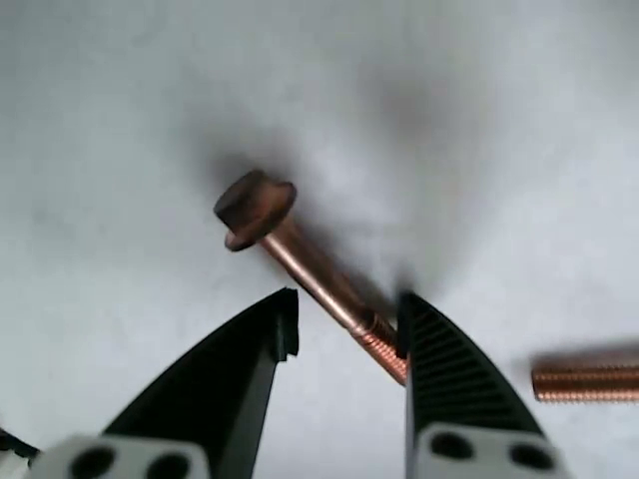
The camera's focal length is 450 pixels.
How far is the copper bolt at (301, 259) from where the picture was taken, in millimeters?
123 millimeters
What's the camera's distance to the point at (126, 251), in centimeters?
14.3 centimeters
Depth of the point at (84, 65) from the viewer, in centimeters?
11.3 centimeters
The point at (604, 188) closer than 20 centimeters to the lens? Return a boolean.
true
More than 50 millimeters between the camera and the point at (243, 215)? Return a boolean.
true
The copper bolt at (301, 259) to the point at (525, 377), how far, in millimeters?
79 millimeters
